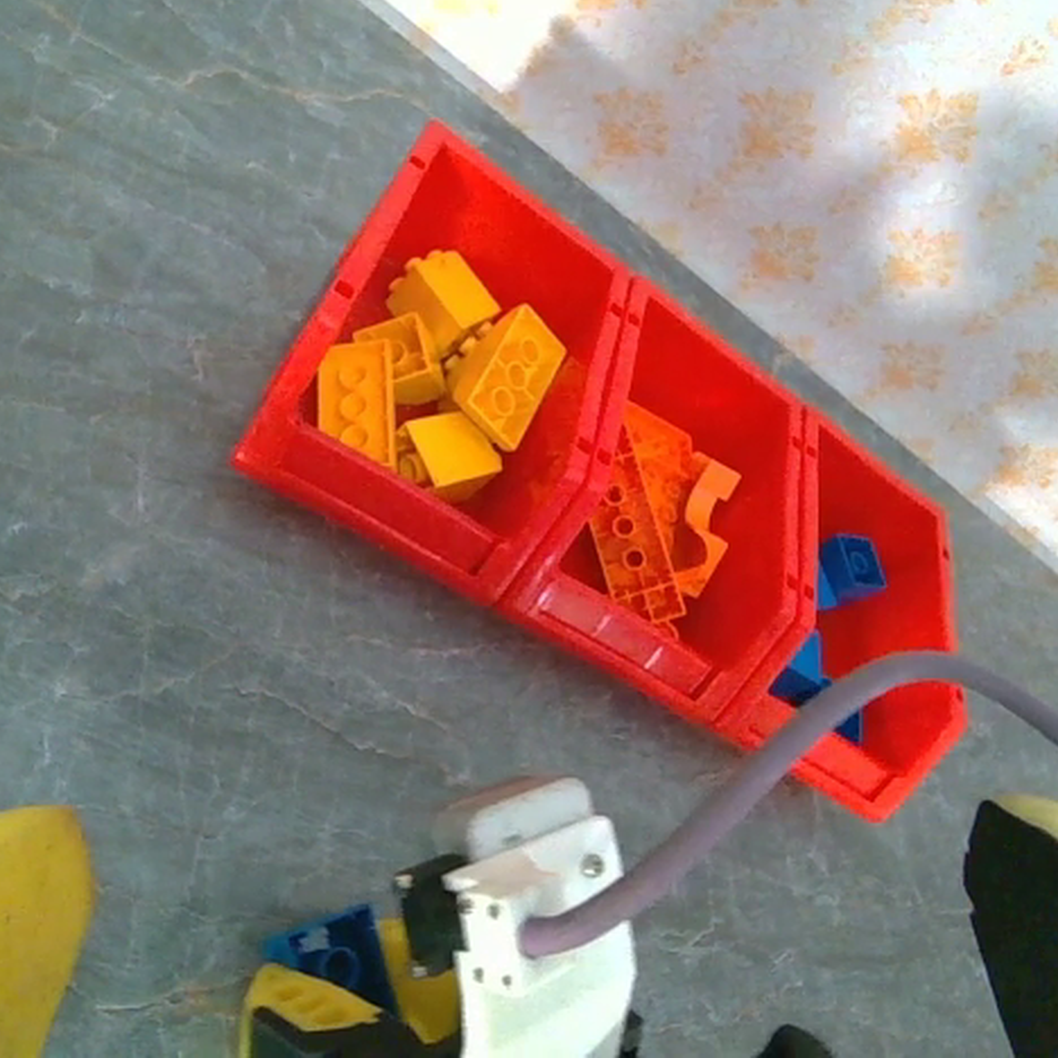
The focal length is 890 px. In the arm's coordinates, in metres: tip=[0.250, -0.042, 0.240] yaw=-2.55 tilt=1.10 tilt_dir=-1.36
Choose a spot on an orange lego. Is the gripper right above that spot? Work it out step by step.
Orange lego: pixel (356, 374)
Spot straight below the gripper: (71, 961)
Gap right in the image ≈ 0.060 m
Gap up in the image ≈ 0.232 m
Image right, in the arm's axes = (cos(yaw), sin(yaw)) = (cos(-2.55), sin(-2.55)) = (-0.830, -0.558)
Image up, in the arm's axes = (-sin(yaw), cos(yaw)) = (0.558, -0.830)
Move = gap right * image right + gap up * image up = 0.060 * (-0.830, -0.558) + 0.232 * (0.558, -0.830) = (0.080, -0.226) m
New position = tip + move = (0.250, -0.042) + (0.080, -0.226) = (0.330, -0.268) m
Distance to move = sqrt(0.080^2 + (-0.226)^2) = 0.240 m
Lined up (within 0.02 m)? 0.240 >= 0.02, so no
